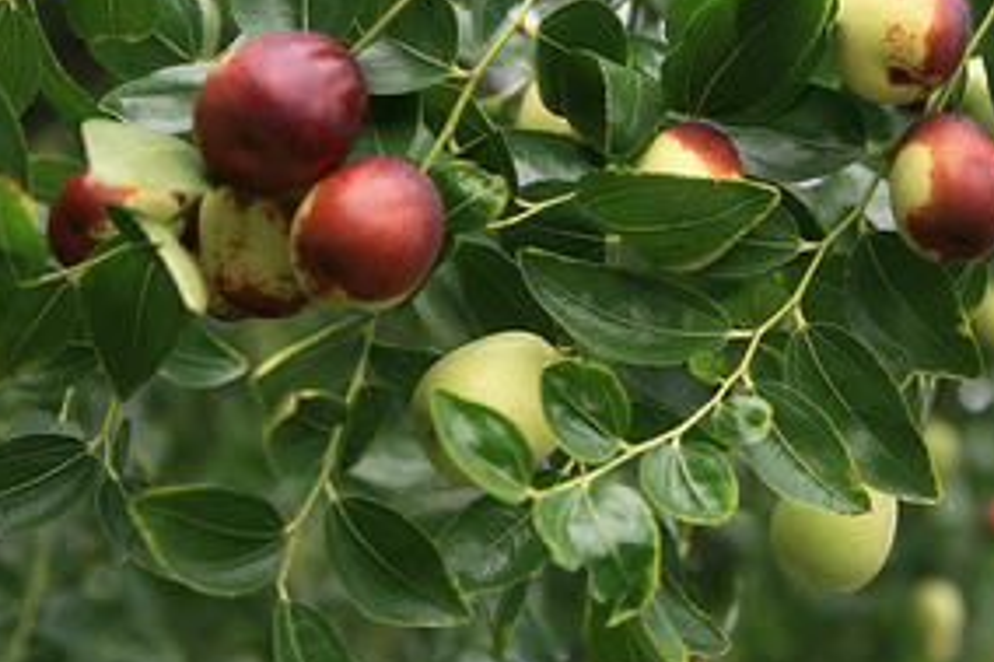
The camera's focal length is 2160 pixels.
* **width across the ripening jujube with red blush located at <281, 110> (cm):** 2.9
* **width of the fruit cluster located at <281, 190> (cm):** 6.0
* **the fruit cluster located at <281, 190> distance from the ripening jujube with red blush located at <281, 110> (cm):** 1.9
